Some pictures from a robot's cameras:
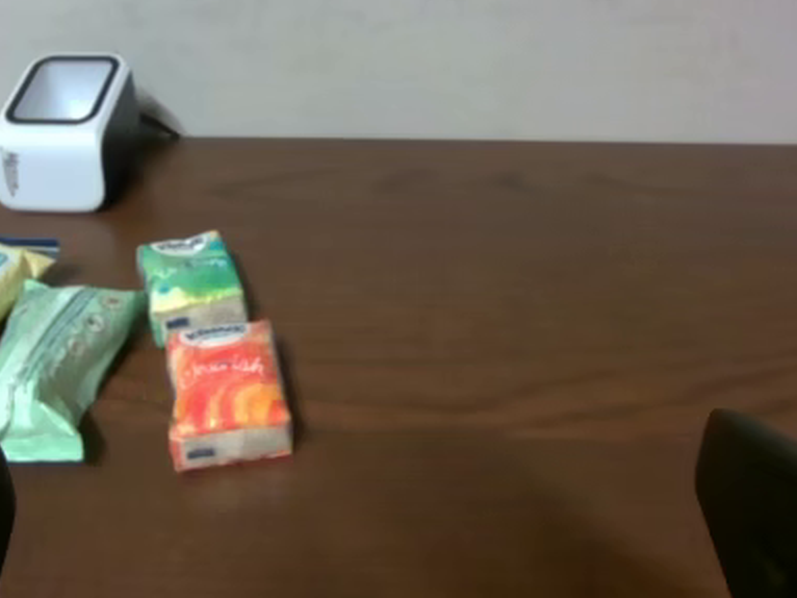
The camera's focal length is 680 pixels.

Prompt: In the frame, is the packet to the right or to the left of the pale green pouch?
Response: right

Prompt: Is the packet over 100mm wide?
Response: no

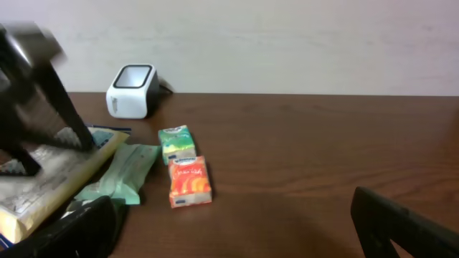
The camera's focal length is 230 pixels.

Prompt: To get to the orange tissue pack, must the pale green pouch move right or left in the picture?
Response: right

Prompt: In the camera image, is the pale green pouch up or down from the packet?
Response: down

